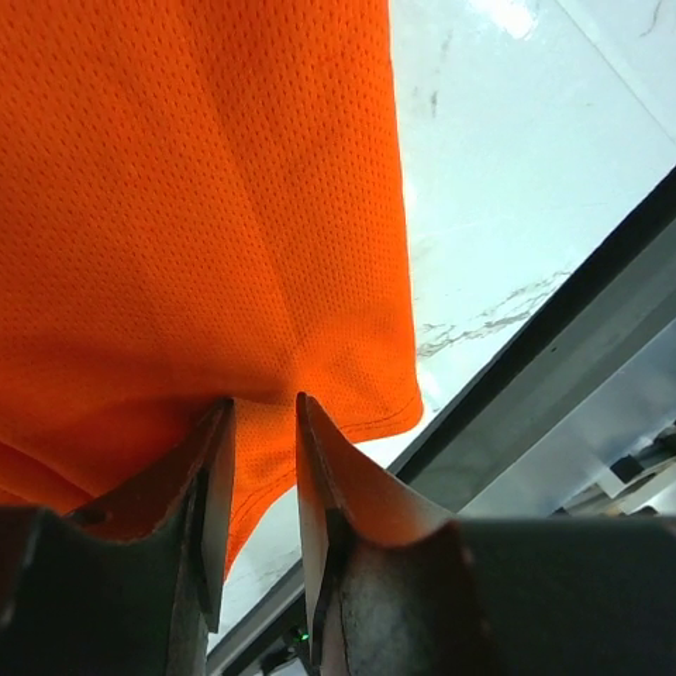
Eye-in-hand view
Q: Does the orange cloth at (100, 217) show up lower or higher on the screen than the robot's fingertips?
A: In the shot, the orange cloth at (100, 217) appears higher than the robot's fingertips.
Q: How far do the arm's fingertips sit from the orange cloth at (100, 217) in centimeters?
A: The fingertips are 7.2 centimeters from the orange cloth.
